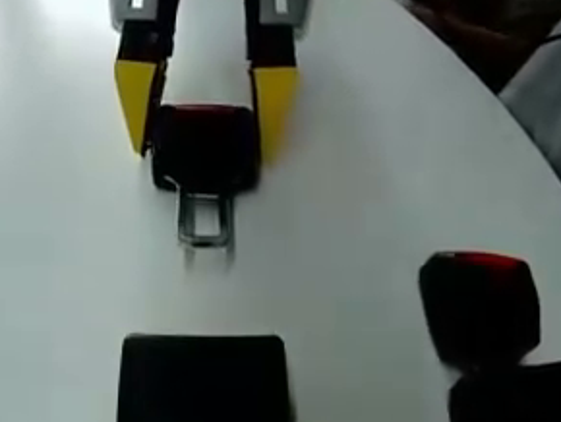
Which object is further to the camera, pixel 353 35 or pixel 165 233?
pixel 353 35

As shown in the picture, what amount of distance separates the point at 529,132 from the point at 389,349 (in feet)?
0.958

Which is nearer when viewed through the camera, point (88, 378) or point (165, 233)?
point (88, 378)

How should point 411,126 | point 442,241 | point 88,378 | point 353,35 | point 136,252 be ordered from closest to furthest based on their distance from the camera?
point 88,378, point 136,252, point 442,241, point 411,126, point 353,35

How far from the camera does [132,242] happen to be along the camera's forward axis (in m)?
0.174

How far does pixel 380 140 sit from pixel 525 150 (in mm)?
150

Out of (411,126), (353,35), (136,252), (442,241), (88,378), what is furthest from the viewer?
(353,35)

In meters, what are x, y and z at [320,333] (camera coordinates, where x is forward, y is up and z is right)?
(0.157, -0.048, 0.017)

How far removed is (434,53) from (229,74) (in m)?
0.244

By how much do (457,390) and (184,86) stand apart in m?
0.241

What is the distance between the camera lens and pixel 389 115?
282 millimetres

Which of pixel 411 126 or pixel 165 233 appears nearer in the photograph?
pixel 165 233

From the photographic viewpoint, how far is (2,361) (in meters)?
0.125

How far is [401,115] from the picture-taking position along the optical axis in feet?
0.938

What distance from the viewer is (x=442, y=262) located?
0.539 feet

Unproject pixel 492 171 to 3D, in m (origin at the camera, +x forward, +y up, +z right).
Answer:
(0.264, 0.034, 0.150)

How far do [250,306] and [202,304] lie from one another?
2.0 cm

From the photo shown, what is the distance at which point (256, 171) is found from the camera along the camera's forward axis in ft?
0.708

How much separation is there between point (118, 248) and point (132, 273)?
0.015m

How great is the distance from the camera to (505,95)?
0.364 meters

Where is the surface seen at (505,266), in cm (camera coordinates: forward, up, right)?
(16.0, -1.8, 10.0)

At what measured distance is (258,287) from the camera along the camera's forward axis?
0.168 m

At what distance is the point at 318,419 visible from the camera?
13.4 cm
